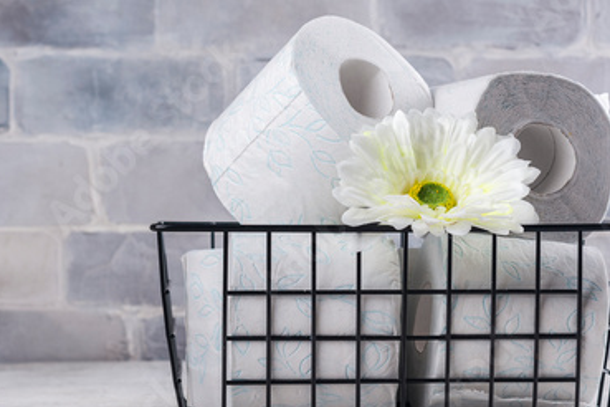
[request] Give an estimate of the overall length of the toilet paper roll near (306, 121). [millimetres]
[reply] 116 millimetres.
